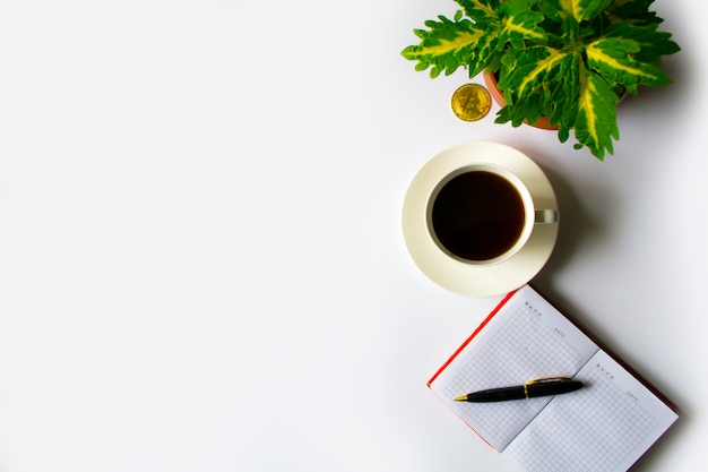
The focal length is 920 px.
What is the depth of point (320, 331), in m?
0.946
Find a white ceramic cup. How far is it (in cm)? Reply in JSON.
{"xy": [483, 214], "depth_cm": 88.4}
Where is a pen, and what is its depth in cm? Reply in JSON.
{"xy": [524, 391], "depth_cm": 89.9}
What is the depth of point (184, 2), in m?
0.959
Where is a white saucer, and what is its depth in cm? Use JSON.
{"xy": [471, 272], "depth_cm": 89.8}
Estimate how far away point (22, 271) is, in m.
0.981
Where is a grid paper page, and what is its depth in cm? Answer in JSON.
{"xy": [511, 366], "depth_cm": 91.1}
